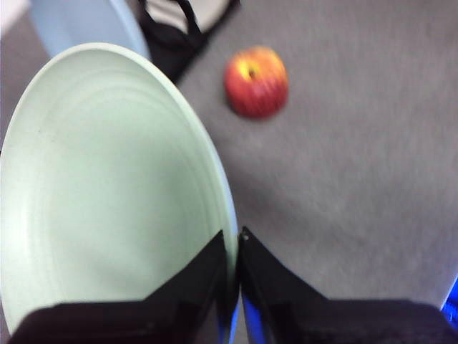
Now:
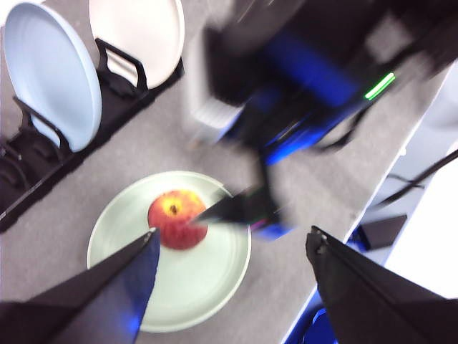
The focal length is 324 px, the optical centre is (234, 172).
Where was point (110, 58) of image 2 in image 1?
[150, 4]
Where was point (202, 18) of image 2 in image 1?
out of view
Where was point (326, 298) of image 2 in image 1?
on the gripper
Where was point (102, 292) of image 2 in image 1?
on the gripper
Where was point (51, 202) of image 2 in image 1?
hidden
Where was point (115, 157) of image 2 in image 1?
hidden
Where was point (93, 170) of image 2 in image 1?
hidden
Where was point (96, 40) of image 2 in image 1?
out of view
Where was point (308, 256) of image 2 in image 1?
on the gripper
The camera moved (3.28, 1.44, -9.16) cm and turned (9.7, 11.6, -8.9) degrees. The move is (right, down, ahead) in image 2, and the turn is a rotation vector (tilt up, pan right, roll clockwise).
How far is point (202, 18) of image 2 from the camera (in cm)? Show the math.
In image 1: out of view, so can't triangulate
Depth ≈ 66.8 cm
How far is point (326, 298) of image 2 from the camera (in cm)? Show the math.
In image 1: it moves with the camera, so can't triangulate
Depth ≈ 11.4 cm
